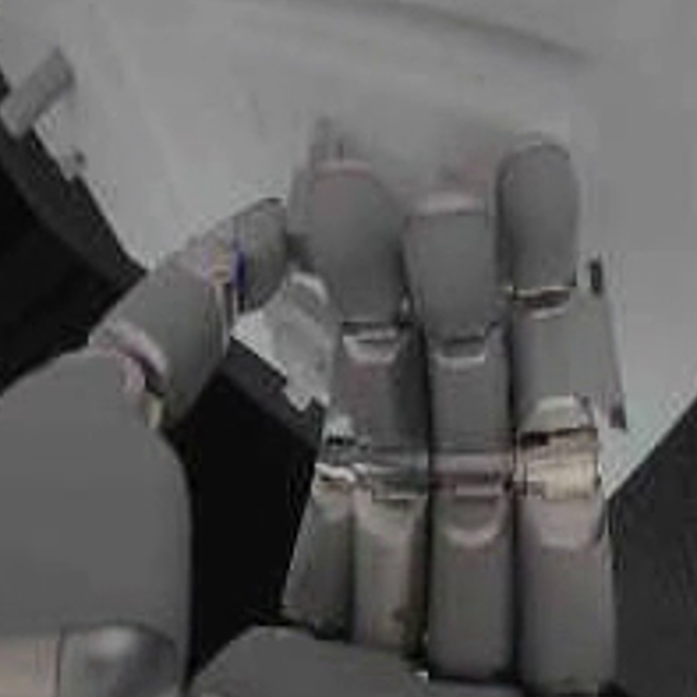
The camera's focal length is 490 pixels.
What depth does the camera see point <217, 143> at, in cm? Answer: 17.4 cm
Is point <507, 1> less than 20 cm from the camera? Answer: Yes
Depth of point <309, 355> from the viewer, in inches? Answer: 8.9 in
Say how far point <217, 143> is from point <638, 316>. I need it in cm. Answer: 14.9 cm
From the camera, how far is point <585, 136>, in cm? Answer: 9.2 cm
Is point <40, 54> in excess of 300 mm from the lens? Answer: No
